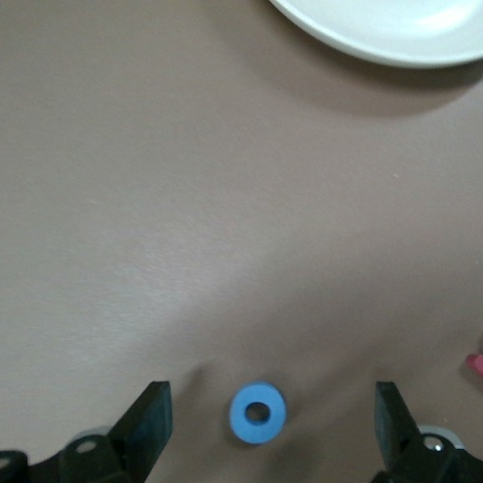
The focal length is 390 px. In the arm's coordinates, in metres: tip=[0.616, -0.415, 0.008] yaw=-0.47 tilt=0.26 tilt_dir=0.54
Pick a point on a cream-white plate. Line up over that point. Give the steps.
Cream-white plate: at (419, 34)
Spot straight below the gripper: (271, 385)
Gap right in the image ≈ 0.085 m
Gap up in the image ≈ 0.183 m
Image right, in the arm's axes = (cos(yaw), sin(yaw)) = (cos(-0.47), sin(-0.47)) = (0.892, -0.453)
Image up, in the arm's axes = (-sin(yaw), cos(yaw)) = (0.453, 0.892)
Move = gap right · image right + gap up · image up = 0.085 · (0.892, -0.453) + 0.183 · (0.453, 0.892) = (0.159, 0.125) m
New position = tip + move = (0.616, -0.415) + (0.159, 0.125) = (0.775, -0.290) m
Distance to move = √(0.159² + 0.125²) = 0.202 m
Lined up before the move (within 0.02 m)? 0.202 ≥ 0.02, so no
